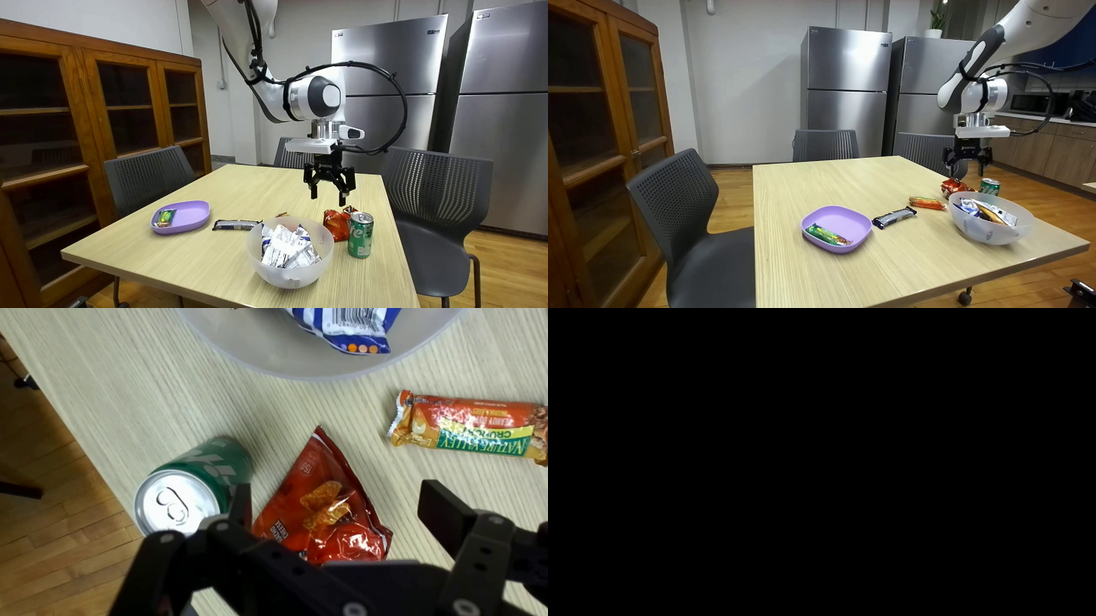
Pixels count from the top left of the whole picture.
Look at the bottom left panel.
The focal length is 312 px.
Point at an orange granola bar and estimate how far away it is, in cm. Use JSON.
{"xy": [470, 428], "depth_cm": 23.6}
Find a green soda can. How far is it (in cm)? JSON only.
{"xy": [213, 466], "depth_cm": 20.3}
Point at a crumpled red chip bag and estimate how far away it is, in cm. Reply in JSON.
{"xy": [321, 509], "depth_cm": 22.4}
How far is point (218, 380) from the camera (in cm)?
26.9
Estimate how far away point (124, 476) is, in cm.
29.9
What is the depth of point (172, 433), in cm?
28.4
